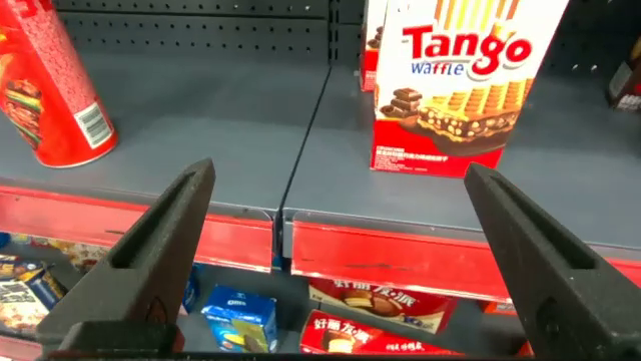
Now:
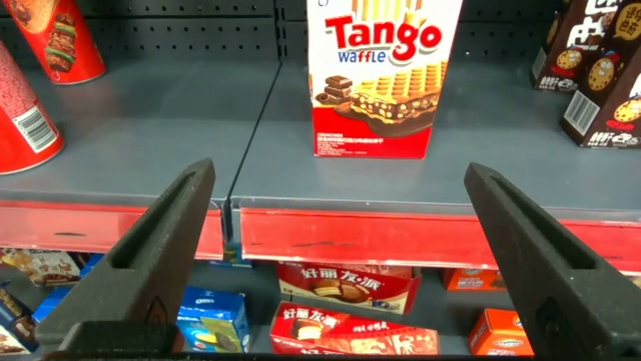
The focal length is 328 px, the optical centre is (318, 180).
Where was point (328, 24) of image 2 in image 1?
[404, 33]
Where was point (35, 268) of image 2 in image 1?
[76, 252]
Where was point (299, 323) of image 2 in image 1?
[330, 335]
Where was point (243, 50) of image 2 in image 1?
[293, 52]
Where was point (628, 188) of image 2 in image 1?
out of view
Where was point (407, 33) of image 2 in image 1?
[492, 46]
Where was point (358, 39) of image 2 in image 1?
[435, 50]
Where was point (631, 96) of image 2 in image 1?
out of view
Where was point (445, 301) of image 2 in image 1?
[481, 324]
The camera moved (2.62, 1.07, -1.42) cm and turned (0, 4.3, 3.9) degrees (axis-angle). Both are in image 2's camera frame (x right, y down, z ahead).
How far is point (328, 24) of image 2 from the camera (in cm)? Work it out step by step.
Match in image 1: (404, 33)
Lens distortion: small
Without the rotation = (404, 33) rotated by (0, -4.3, -3.9) degrees = (368, 31)
Shift in x = 368 − 328 = 40 px
Pixels from centre = 368 − 318 = 50 px
Depth = (focal length × move right − pixels from centre × move ahead) / shift = (328 × 2.62 − 50 × (-1.42)) / 40 = (859.36 − (-71)) / 40 = 930.36 / 40 = 23.3 cm
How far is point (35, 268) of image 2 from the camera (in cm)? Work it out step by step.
Match in image 1: (76, 252)
Lens distortion: small
Without the rotation = (76, 252) rotated by (0, -4.3, -3.9) degrees = (42, 275)
Shift in x = 42 − 35 = 7 px, too small to triangulate
Estimated depth ≈ 63.4 cm
